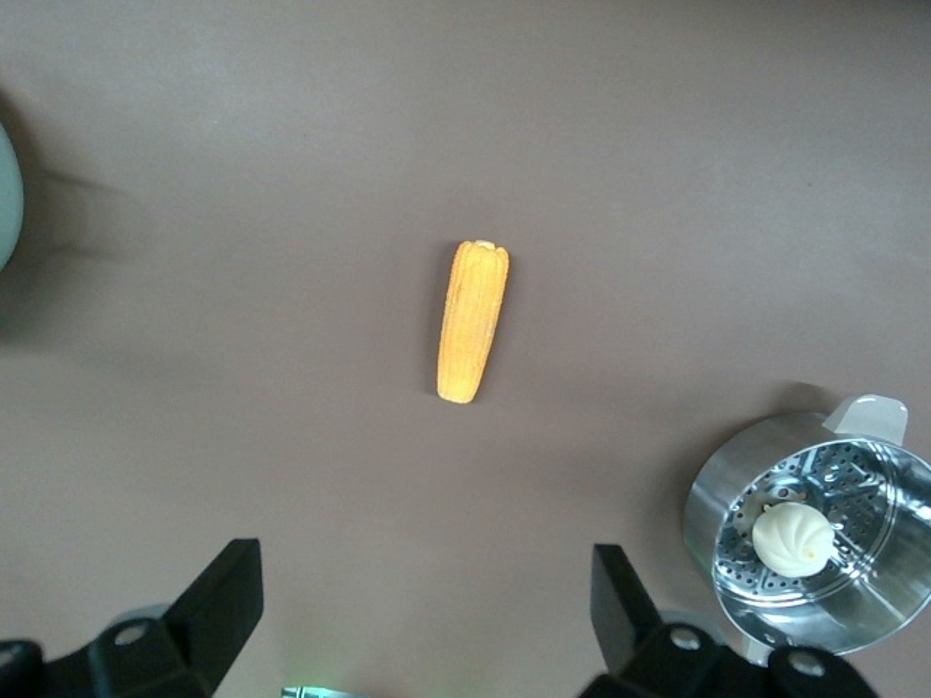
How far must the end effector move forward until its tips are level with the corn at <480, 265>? 35.5cm.
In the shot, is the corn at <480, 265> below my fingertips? No.
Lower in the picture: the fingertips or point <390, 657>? Point <390, 657>.
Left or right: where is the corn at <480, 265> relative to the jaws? Right.
